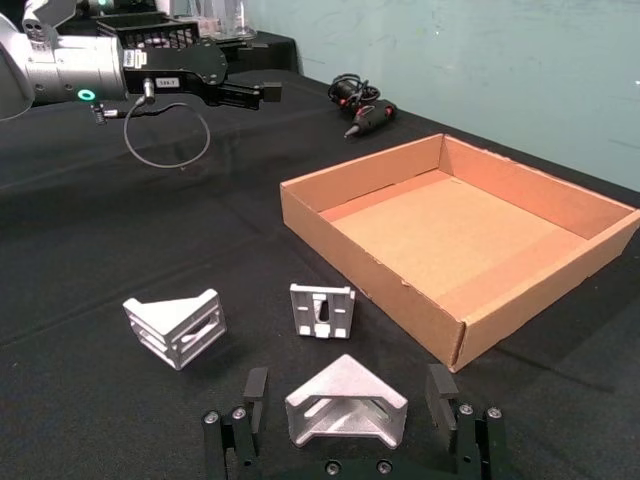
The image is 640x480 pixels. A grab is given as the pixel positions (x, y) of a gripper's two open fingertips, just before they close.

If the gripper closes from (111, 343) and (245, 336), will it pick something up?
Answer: Yes

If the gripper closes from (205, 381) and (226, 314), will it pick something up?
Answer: No

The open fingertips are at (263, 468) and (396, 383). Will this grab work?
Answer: Yes

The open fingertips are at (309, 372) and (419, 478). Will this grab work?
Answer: Yes

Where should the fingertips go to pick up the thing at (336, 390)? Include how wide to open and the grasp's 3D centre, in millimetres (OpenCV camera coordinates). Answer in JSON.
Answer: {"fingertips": [[268, 426], [426, 438]], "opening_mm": 77, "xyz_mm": [13, 94, 192]}

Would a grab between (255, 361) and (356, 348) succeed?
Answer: No

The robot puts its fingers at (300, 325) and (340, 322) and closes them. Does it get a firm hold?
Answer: No

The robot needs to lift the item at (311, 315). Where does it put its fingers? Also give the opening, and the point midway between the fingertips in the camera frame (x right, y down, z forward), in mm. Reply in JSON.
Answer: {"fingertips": [[273, 327], [367, 320]], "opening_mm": 58, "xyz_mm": [1, 52, 244]}

